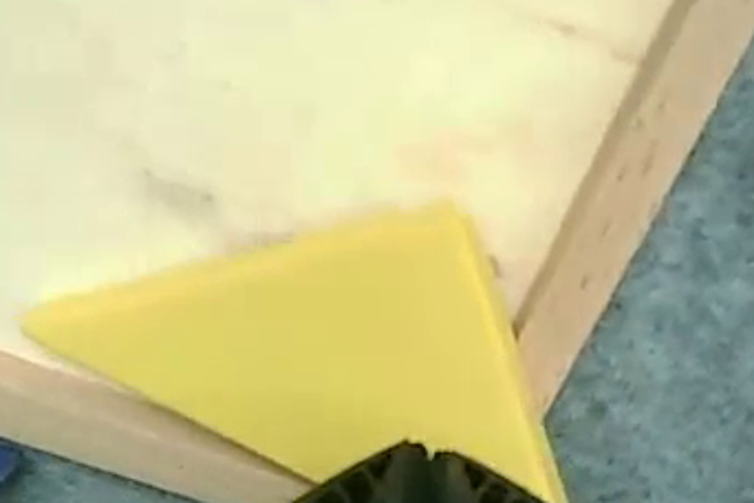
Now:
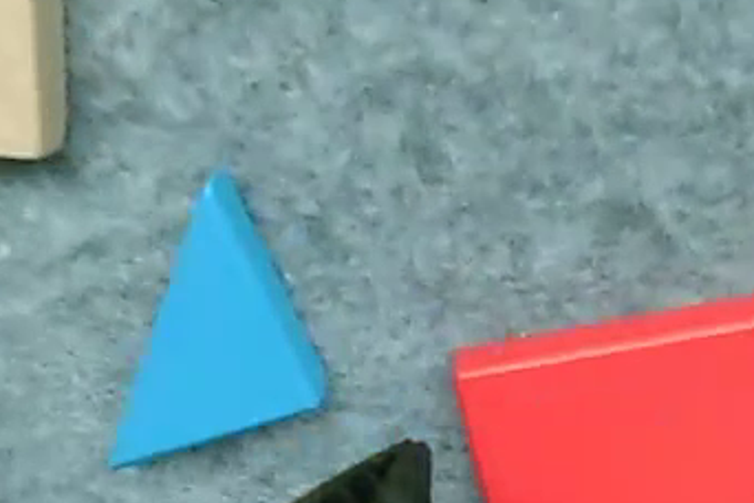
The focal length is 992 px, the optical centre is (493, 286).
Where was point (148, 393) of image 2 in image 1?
out of view
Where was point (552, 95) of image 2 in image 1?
out of view
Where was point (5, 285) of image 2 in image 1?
out of view
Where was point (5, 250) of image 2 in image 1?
out of view
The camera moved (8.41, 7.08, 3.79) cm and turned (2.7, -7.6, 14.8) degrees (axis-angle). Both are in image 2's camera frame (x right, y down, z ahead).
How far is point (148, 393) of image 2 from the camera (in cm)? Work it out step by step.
In image 1: out of view, so can't triangulate
Depth ~ 13.8 cm
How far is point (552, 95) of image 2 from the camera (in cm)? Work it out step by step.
In image 1: out of view, so can't triangulate
Depth ~ 12.8 cm
